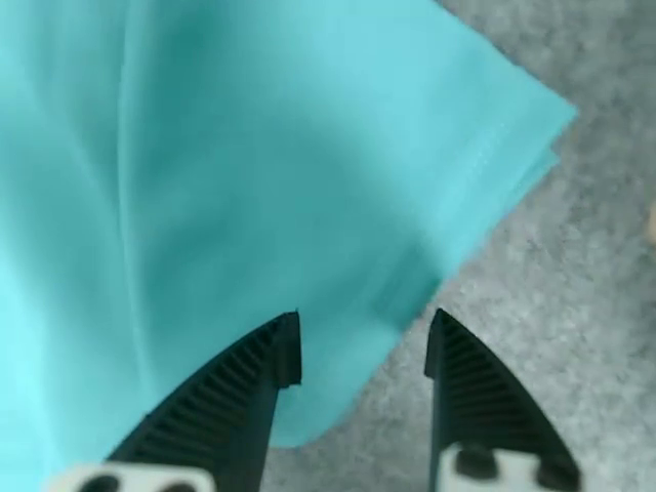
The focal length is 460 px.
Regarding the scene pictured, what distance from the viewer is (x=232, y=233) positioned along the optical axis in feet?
0.42

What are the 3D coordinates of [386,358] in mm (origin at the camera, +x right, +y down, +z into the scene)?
(18, 34, 140)

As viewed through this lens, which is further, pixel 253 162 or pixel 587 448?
pixel 587 448

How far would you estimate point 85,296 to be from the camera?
0.447 feet

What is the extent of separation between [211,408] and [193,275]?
0.05m

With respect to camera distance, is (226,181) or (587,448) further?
(587,448)

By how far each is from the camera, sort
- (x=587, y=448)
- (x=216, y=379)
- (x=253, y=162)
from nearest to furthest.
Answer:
(x=216, y=379) < (x=253, y=162) < (x=587, y=448)

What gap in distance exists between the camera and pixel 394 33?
0.11 m

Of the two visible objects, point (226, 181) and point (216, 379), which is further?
point (226, 181)

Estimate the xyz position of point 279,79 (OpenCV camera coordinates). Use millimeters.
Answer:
(-11, -41, 112)

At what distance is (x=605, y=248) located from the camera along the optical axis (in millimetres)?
126

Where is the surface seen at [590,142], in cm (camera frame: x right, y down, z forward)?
(6.7, -2.6, 11.8)

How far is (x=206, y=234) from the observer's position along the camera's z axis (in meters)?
0.13

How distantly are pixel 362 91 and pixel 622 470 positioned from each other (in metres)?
0.14

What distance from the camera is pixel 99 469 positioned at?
7.2cm

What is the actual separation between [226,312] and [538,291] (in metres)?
0.09

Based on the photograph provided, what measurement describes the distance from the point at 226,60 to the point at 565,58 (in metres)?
0.08

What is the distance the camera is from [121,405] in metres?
0.15

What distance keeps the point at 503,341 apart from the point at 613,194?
0.05 m

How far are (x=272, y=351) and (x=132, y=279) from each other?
5.1 centimetres

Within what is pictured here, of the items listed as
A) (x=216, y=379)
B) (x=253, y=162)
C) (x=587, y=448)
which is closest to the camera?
(x=216, y=379)

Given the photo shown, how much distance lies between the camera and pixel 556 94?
114 mm

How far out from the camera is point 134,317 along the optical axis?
0.450 feet
